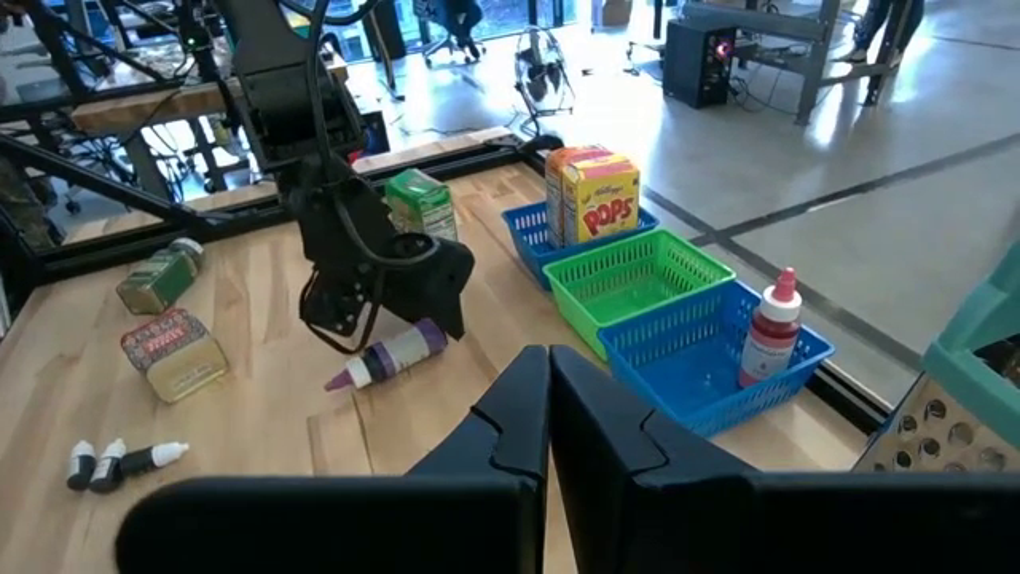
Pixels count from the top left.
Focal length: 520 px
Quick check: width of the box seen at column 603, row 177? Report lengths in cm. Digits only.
7.9

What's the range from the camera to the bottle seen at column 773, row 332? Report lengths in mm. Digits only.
394

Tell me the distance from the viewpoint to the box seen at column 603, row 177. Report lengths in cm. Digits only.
52.6

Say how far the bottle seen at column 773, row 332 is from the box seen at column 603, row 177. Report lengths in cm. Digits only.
22.3

